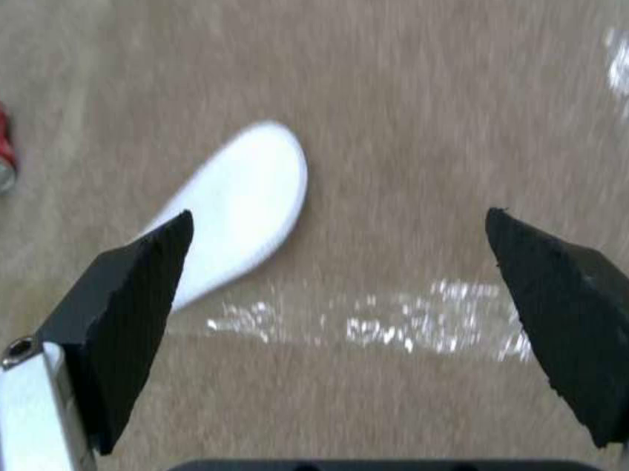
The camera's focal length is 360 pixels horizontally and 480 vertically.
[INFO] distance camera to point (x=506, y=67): 31.1 centimeters.
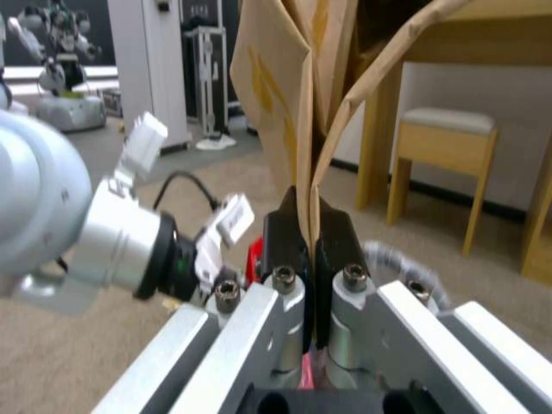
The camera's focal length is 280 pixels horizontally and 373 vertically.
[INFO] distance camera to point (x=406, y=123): 125.0 centimeters.
